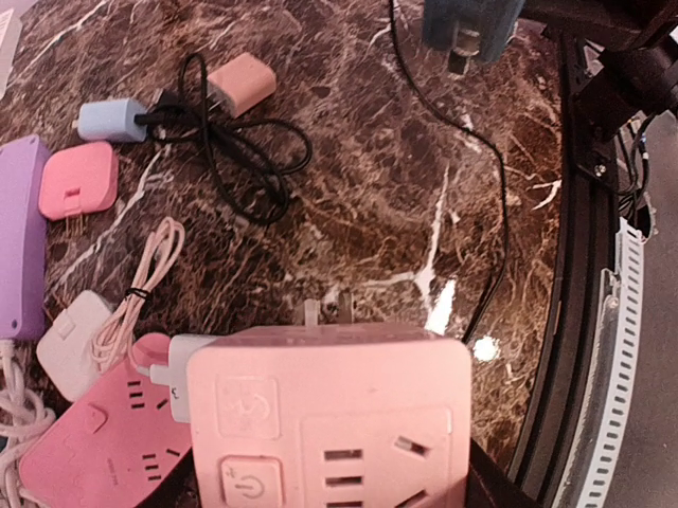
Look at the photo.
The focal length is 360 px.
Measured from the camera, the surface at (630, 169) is 31.6 centimetres away.
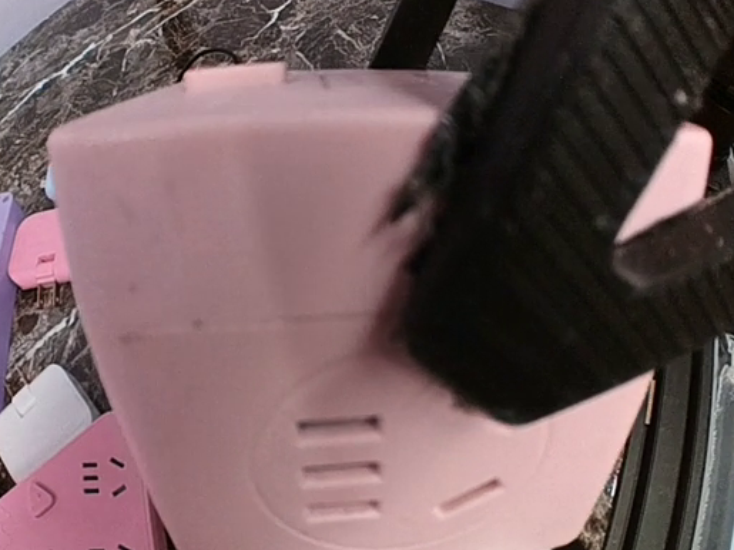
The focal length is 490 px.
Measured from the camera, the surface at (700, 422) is 24.0 centimetres away.
